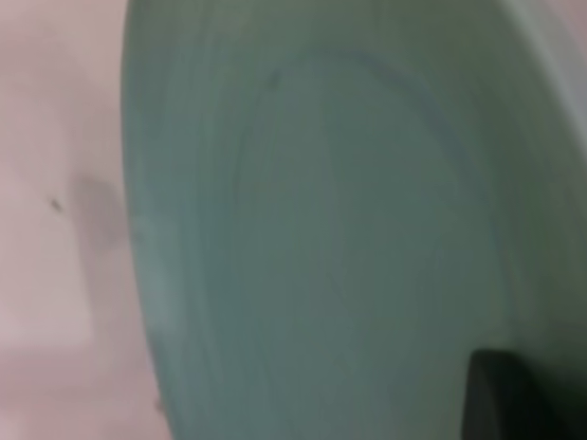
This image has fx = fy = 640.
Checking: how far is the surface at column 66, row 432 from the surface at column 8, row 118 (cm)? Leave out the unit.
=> 19
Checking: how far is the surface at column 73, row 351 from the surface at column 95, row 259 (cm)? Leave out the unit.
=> 6
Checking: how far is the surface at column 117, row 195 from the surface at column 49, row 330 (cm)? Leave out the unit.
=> 9
